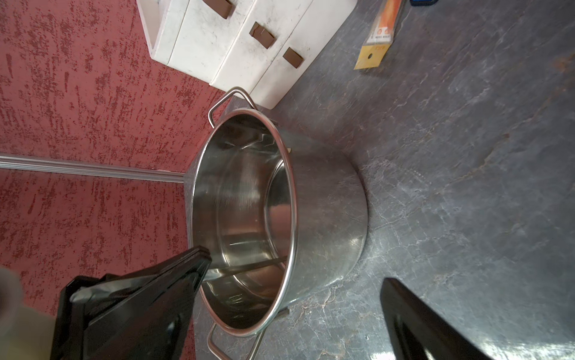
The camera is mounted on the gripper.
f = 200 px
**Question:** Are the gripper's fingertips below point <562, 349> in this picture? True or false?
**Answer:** False

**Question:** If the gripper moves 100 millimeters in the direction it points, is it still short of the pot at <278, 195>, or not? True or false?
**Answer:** True

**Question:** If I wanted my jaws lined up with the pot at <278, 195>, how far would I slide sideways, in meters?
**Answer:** Left 0.015 meters

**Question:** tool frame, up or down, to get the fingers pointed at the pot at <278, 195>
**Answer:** Down

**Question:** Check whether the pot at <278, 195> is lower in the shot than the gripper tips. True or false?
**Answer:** False

